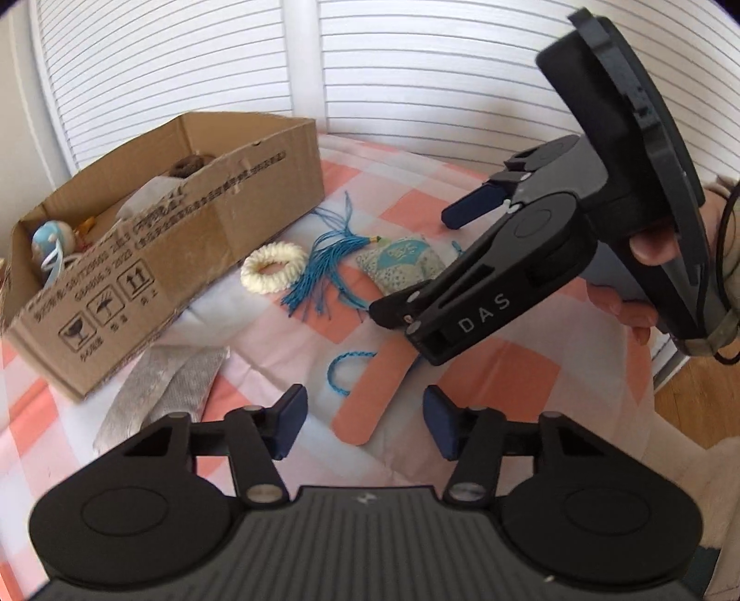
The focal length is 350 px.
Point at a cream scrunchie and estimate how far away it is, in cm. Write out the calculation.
Location: (289, 253)
Edge pixels: (241, 281), (307, 254)
Size in the image = sqrt((307 - 241)^2 + (281 - 254)^2) = 71 px
True size ≈ 4.7 cm
Distance = focal length * true size / size in the image = 350 * 4.7 / 71 = 23.2 cm
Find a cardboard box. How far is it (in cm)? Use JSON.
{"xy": [78, 328], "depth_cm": 14.4}
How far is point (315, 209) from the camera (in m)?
0.28
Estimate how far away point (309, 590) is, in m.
0.04
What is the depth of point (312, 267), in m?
0.23
